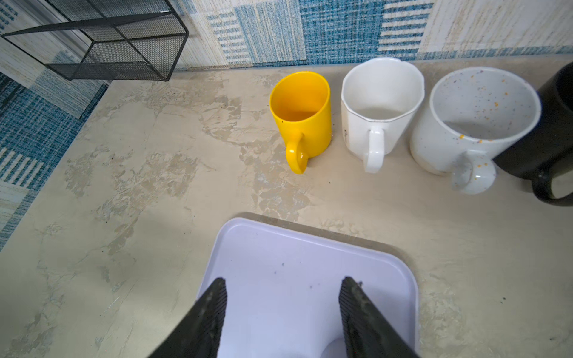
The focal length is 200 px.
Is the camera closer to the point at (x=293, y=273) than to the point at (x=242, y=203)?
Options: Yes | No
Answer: Yes
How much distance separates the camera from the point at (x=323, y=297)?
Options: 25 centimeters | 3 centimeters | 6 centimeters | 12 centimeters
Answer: 25 centimeters
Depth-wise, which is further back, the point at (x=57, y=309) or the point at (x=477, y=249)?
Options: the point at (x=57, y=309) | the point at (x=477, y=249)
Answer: the point at (x=57, y=309)
